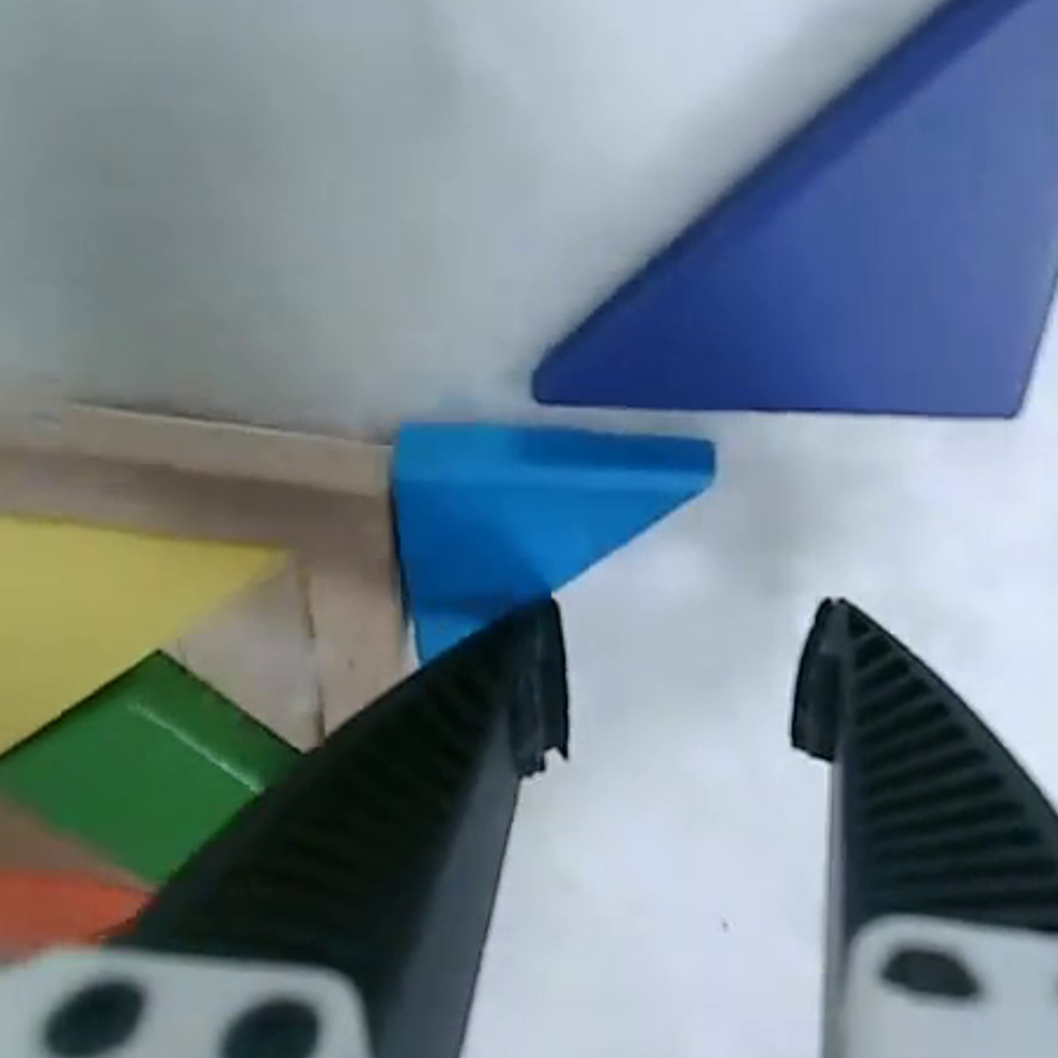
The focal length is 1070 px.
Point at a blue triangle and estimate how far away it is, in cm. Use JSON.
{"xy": [875, 272], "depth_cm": 10.1}
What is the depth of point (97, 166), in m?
0.11
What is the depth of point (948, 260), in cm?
10.0
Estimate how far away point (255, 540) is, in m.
0.12
